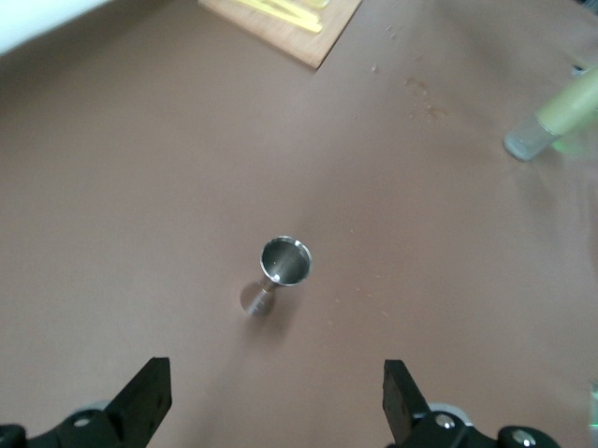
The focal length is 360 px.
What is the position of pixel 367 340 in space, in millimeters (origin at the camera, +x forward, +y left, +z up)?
(441, -84, -143)

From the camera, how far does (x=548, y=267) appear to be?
2.033 ft

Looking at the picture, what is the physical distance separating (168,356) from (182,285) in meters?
0.075

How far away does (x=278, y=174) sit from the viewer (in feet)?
1.693

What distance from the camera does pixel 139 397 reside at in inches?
4.77

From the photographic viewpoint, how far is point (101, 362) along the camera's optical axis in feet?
1.113

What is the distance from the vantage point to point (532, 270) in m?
0.602

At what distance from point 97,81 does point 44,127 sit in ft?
0.328

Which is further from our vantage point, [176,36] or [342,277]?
[176,36]

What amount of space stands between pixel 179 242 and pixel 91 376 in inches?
6.21

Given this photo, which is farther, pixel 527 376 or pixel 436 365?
pixel 527 376

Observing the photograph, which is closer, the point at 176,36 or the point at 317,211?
the point at 317,211

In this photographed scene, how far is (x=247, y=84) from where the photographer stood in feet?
1.902

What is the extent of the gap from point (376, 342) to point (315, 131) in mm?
333

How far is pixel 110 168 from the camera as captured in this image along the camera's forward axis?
0.435 metres

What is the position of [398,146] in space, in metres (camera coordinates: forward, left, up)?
(0.634, -0.174, 0.136)

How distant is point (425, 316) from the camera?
48.7 centimetres
